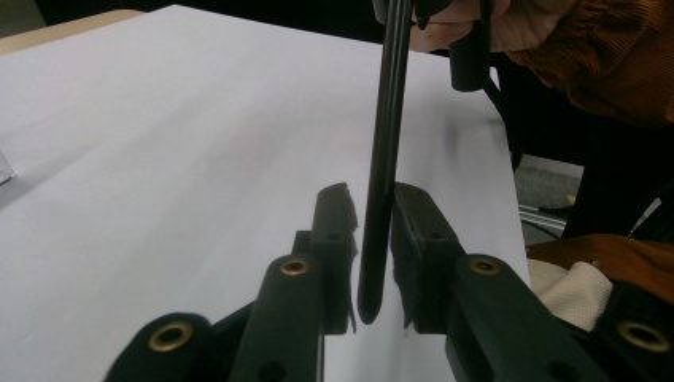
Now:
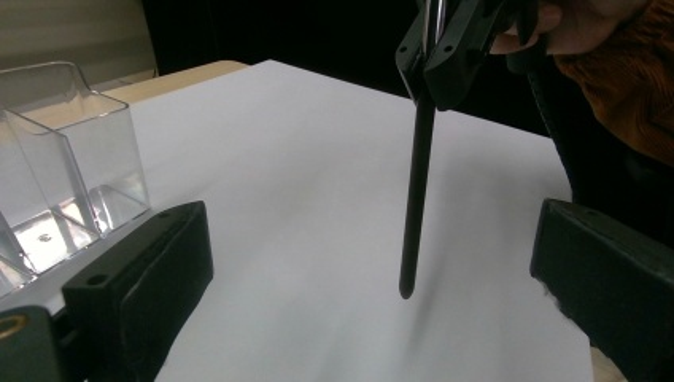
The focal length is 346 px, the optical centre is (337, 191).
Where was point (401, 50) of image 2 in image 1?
moved
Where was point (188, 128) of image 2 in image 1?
[69, 82]
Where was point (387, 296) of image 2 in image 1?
hidden
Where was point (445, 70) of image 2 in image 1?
moved
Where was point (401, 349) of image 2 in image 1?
hidden
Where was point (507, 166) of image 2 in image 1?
[440, 94]
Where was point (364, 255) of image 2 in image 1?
[288, 198]
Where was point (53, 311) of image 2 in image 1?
out of view
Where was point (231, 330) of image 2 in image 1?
[125, 301]
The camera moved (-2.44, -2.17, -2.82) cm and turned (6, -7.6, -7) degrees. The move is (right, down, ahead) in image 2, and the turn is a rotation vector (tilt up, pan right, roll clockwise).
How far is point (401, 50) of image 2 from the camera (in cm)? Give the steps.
In image 1: it moved, so can't triangulate
Depth by eye ≈ 14.0 cm
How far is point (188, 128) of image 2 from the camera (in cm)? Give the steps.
In image 1: (69, 82)
Lens distortion: small
Corrected for the turn = (69, 82) rotated by (-6, 7.6, 7) degrees = (153, 102)
Shift in x = 153 − 188 = -35 px
Pixels from centre = 153 − 337 = -184 px
Depth = (focal length × move right − pixels from centre × move ahead) ÷ shift = (346 × (-2.44) − (-184) × (-2.82)) ÷ (-35) = (-844.24 − 518.88) ÷ (-35) = -1363.12 ÷ (-35) = 38.9 cm
